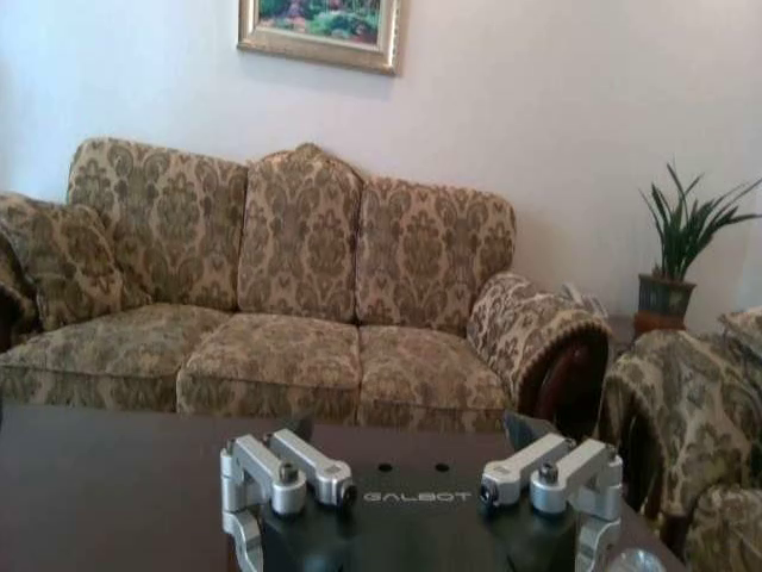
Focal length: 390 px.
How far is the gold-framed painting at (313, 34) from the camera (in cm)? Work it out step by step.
Real span ~ 77.7 cm
Edges: (240, 32), (398, 37)
Span in pixels = sqrt((398 - 240)**2 + (37 - 32)**2) = 158 px
Distance from the camera = focal length * real span / span in pixels = 390 * 77.7 / 158 = 191.8 cm
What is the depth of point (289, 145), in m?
1.984
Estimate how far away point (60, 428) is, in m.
0.748
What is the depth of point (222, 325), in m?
1.534
